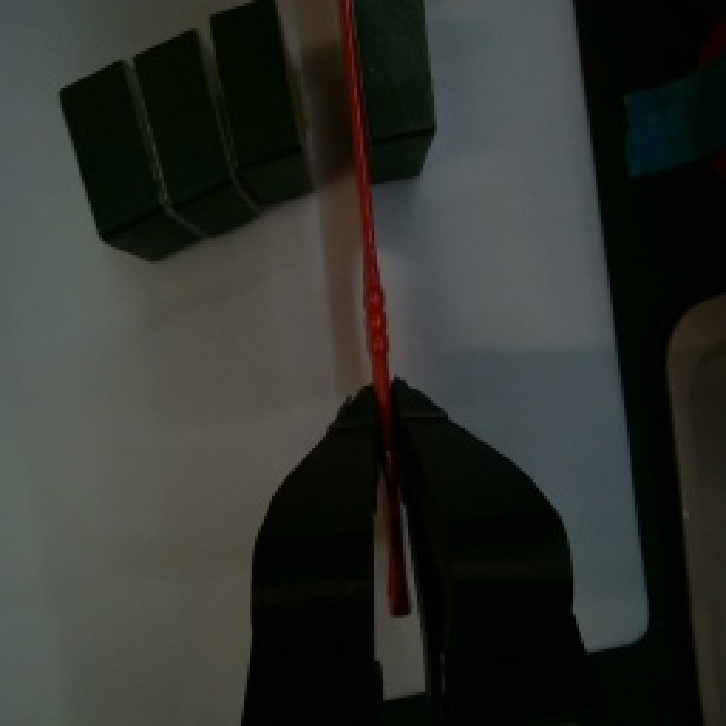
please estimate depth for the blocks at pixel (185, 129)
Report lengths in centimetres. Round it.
13cm.
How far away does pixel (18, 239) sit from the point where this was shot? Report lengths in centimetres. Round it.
It's roughly 16cm from the lens.
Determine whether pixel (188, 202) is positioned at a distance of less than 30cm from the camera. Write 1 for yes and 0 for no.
1
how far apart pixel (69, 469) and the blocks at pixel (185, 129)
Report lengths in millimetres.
It comes to 109mm.
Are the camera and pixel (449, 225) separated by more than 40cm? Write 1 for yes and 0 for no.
0
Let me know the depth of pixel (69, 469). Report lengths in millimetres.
It's 167mm away.
